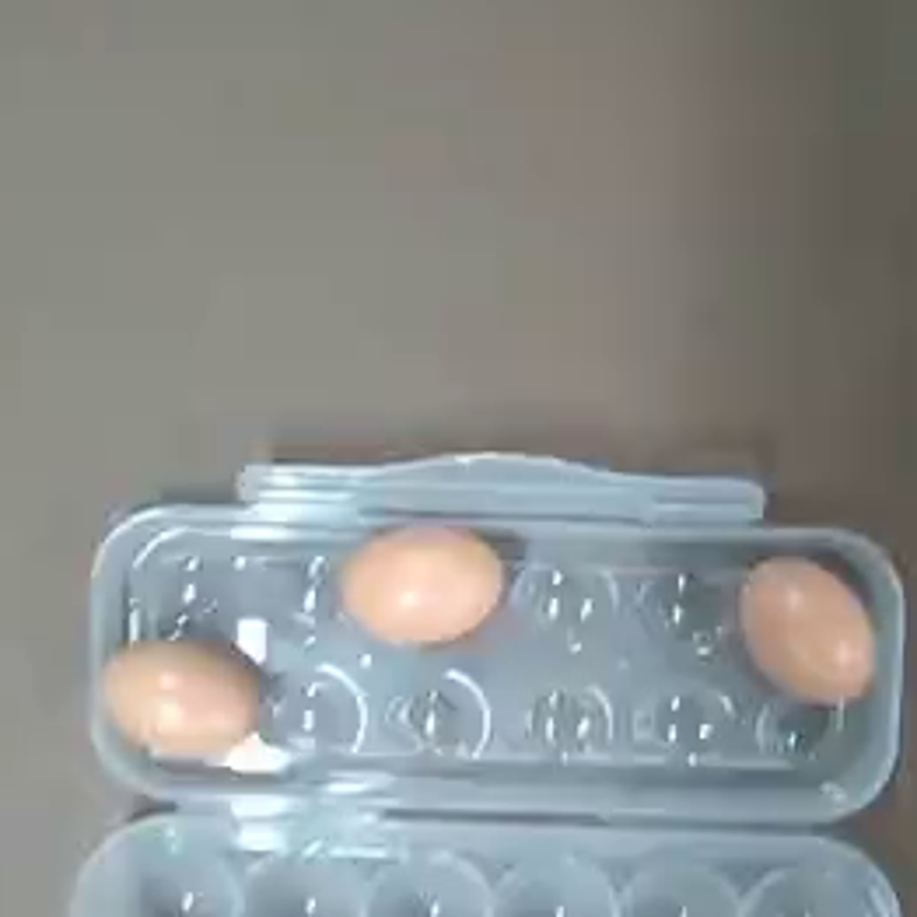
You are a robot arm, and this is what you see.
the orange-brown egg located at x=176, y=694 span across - 54 millimeters
